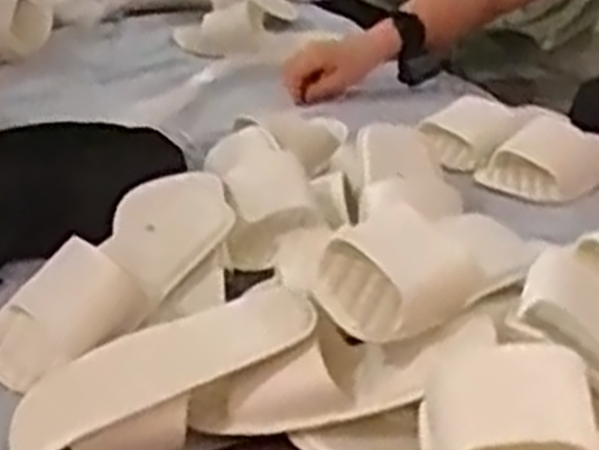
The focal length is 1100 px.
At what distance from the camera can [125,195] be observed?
3.388 feet

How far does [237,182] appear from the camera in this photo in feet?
3.370

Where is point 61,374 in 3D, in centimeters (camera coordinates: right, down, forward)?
(-18.4, 11.5, 84.9)

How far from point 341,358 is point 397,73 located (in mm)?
736

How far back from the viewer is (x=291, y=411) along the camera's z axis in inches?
31.98

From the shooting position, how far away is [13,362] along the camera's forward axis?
2.810 feet

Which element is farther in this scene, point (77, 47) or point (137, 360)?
point (77, 47)

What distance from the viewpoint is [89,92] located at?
54.81 inches

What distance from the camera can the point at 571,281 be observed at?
86.2 centimetres

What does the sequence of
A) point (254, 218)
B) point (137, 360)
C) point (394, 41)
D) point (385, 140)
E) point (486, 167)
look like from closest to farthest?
point (137, 360)
point (254, 218)
point (385, 140)
point (486, 167)
point (394, 41)

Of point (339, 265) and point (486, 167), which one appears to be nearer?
point (339, 265)

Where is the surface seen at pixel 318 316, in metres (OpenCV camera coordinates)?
(0.013, 0.068, 0.828)

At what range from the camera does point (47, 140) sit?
1.076 metres

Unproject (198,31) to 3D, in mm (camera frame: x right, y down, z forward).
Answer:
(-149, -283, 1597)

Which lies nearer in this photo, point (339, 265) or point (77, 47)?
point (339, 265)

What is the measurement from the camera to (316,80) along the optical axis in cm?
145.6

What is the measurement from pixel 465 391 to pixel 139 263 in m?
0.317

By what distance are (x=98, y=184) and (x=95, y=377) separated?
25.1 centimetres

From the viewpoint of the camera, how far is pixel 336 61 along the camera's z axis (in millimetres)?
1466

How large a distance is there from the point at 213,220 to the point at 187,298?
0.074 meters

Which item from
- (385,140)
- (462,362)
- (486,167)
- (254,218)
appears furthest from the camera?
(486,167)

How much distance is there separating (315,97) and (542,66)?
1.159 meters

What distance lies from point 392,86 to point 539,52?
3.533ft
